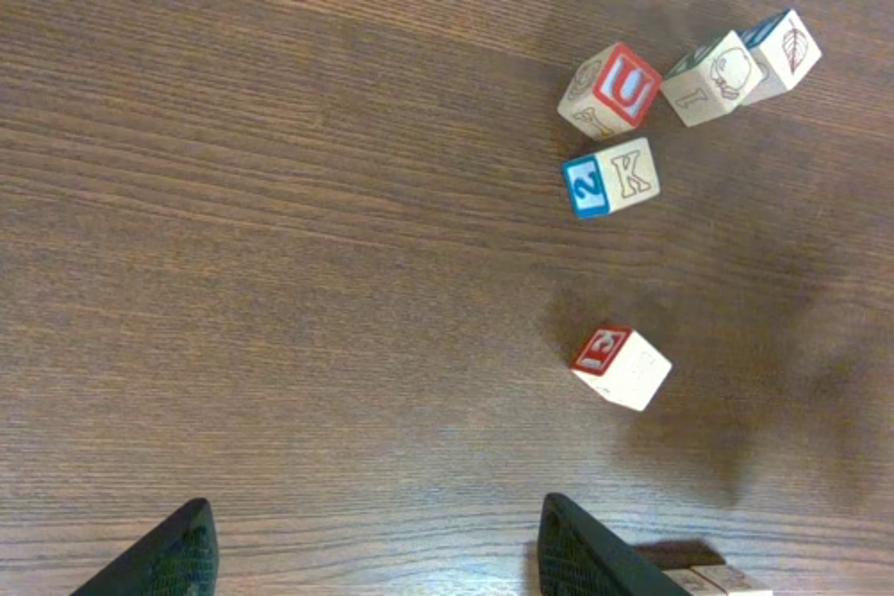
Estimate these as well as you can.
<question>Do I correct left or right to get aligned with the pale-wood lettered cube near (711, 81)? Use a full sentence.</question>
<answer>With the gripper as reference, the pale-wood lettered cube near (711, 81) sits to the right.</answer>
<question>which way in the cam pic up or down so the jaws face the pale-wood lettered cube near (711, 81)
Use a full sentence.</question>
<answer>In the wrist camera frame, the gripper points at the pale-wood lettered cube near (711, 81) by going up.</answer>
